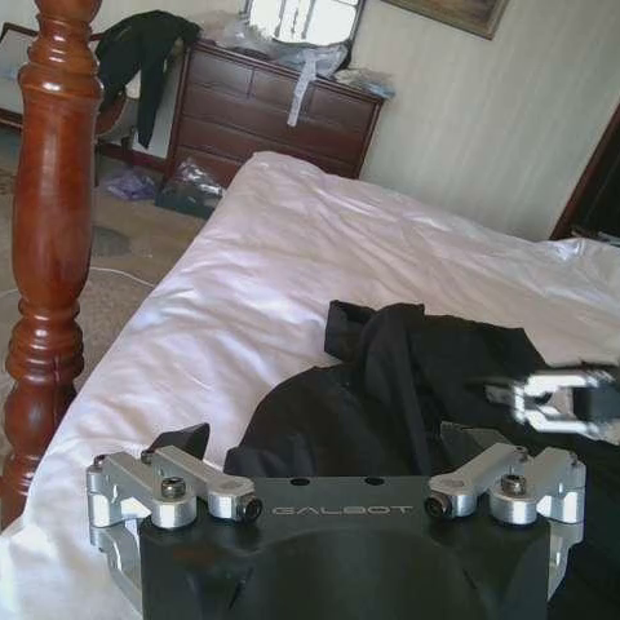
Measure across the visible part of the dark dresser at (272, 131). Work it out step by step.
Physical span ≈ 112.7 cm
Endpoints: (178, 102), (363, 159)
Span in pixels = √((363 − 178)² + (159 − 102)²) = 194 px
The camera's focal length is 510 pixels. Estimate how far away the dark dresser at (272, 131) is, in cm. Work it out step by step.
Depth = focal length × physical span ÷ span in pixels = 510 × 112.7 ÷ 194 = 296.3 cm
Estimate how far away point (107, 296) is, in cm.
179.5
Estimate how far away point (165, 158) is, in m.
3.265
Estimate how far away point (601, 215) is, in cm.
352.2
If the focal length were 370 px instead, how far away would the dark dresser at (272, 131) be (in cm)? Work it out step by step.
Depth = focal length × physical span ÷ span in pixels = 370 × 112.7 ÷ 194 = 214.9 cm
